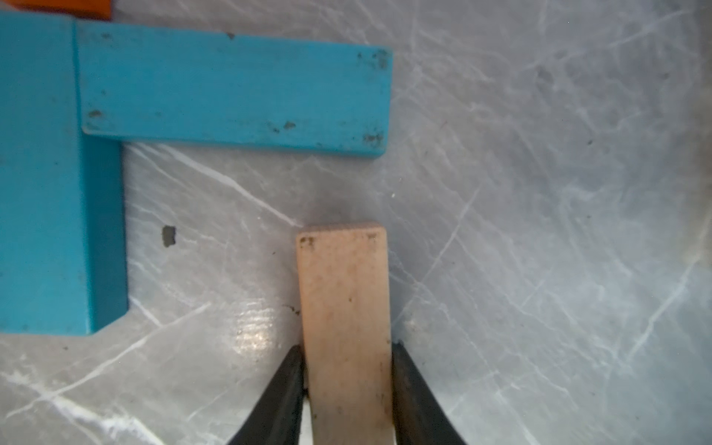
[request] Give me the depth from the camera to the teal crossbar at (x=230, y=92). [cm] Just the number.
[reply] 7.3
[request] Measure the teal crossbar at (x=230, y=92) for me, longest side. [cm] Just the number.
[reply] 9.0
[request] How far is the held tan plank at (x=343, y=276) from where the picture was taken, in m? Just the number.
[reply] 0.080
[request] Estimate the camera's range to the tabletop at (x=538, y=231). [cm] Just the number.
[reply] 9.7
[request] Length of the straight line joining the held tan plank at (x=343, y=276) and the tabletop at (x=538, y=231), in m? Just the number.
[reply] 0.079
